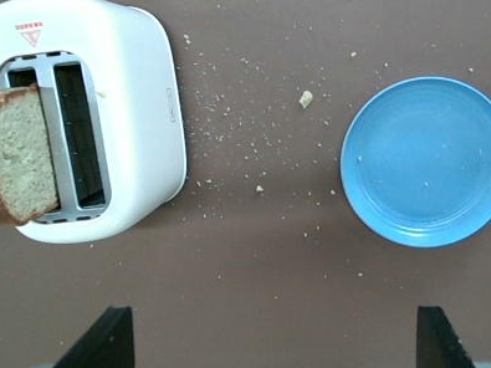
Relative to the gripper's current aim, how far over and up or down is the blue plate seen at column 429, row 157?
15.2 centimeters right, 0.1 centimeters up

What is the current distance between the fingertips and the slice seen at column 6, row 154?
about 30.8 centimeters

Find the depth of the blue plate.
about 56.3 centimeters

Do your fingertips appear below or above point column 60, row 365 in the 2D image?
above

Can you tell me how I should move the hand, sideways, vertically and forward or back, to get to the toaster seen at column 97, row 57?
16.8 centimeters left, 10.6 centimeters up, 25.3 centimeters forward

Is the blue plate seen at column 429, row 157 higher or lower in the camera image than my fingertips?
higher

